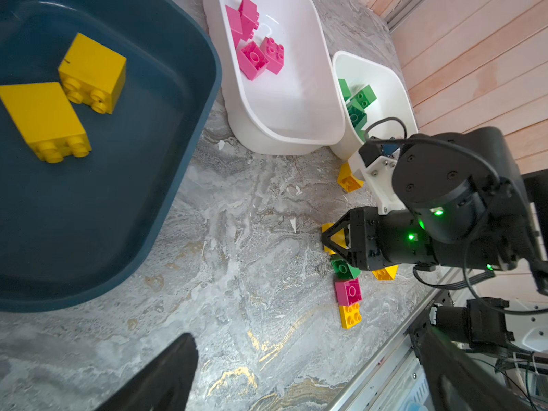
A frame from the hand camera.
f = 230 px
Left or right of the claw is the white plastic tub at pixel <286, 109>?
left
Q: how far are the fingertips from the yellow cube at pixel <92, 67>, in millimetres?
255
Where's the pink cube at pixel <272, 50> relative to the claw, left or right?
left
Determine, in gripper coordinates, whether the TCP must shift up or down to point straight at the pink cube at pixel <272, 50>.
up
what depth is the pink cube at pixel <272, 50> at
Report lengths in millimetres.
331
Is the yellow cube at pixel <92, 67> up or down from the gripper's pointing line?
up
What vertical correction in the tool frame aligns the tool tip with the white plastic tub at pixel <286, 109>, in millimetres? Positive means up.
61
